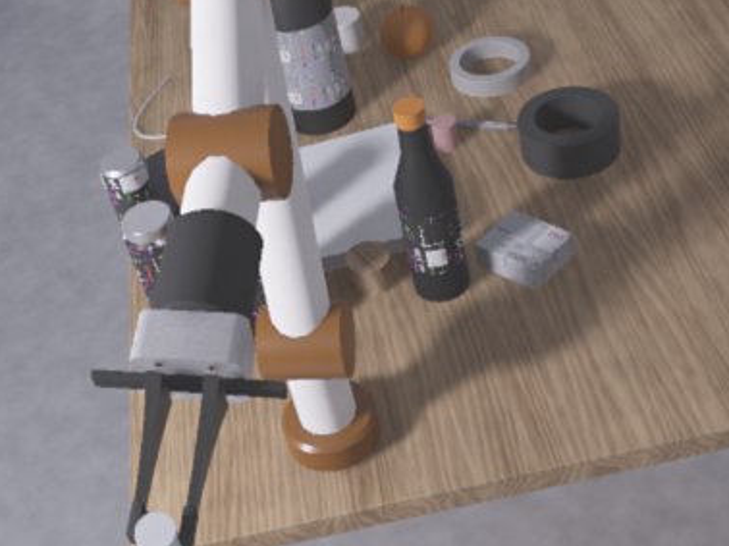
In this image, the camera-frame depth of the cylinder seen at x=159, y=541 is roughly 2.4 feet.
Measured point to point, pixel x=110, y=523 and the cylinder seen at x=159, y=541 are 5.3 feet apart.
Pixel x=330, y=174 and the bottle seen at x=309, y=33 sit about 0.6 feet from each other.
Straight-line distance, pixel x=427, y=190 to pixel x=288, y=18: 1.2 feet.
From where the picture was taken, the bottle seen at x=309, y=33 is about 4.9 feet away.
